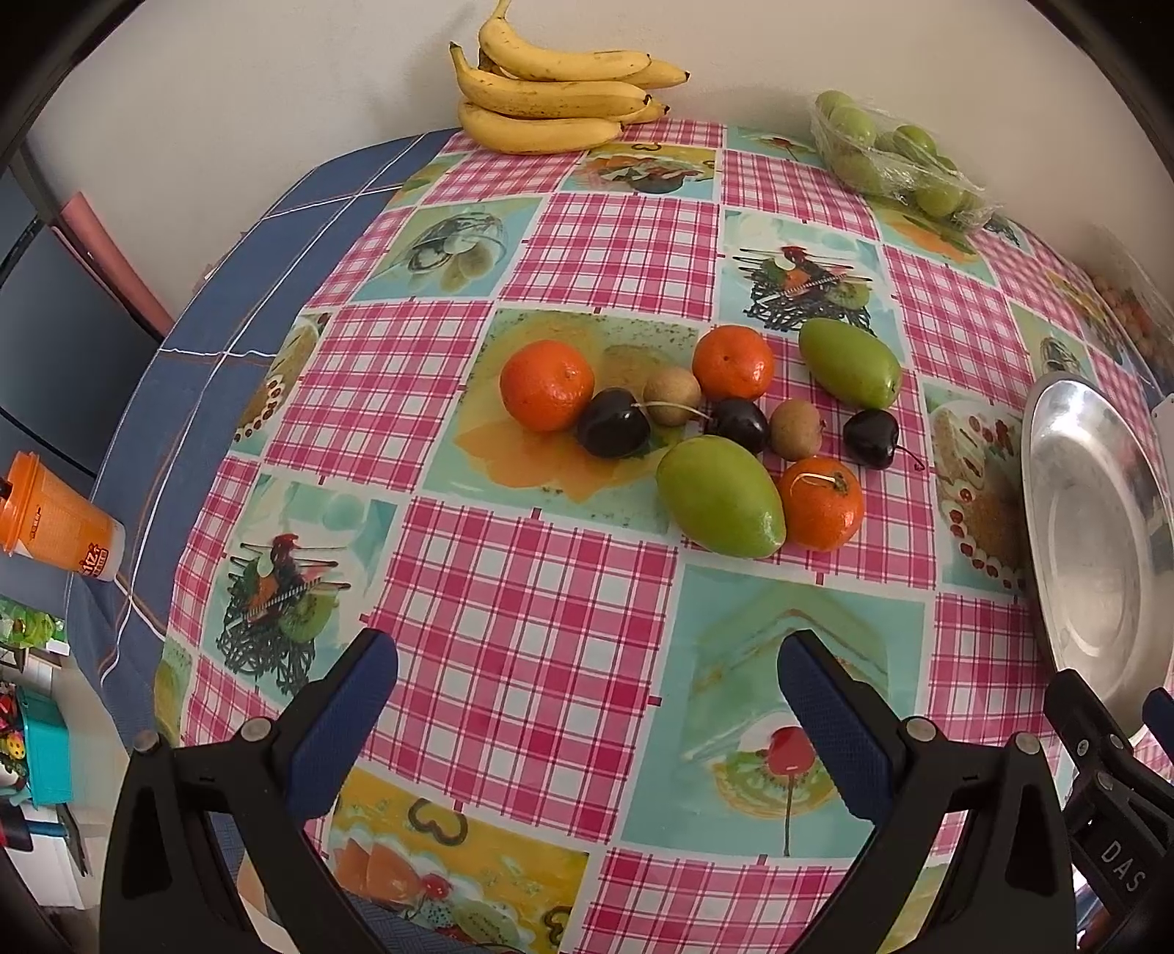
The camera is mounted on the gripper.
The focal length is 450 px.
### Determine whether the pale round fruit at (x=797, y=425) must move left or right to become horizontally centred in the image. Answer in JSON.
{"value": "left"}

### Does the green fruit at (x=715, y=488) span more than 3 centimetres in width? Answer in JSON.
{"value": true}

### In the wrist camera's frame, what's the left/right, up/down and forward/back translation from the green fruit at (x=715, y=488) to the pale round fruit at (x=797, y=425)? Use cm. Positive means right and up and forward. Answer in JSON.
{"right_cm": 4.2, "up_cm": 2.7, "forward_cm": 1.5}

